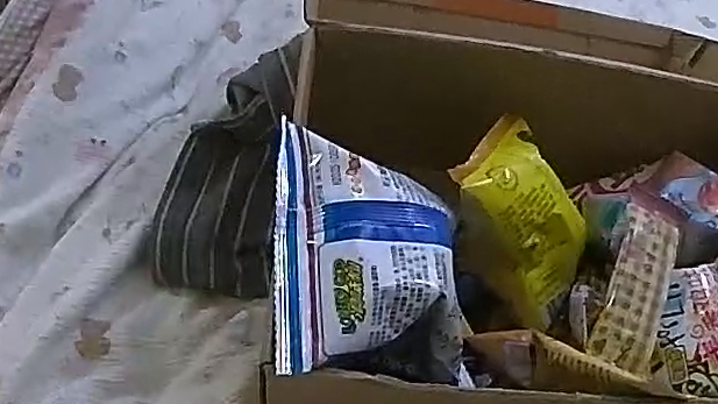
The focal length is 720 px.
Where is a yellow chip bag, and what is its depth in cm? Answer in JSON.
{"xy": [524, 227], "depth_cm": 32.7}
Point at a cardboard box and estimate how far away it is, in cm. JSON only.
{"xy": [407, 70], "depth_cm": 36.7}
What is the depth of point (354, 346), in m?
0.257
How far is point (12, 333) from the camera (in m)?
0.356
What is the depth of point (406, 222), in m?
0.281
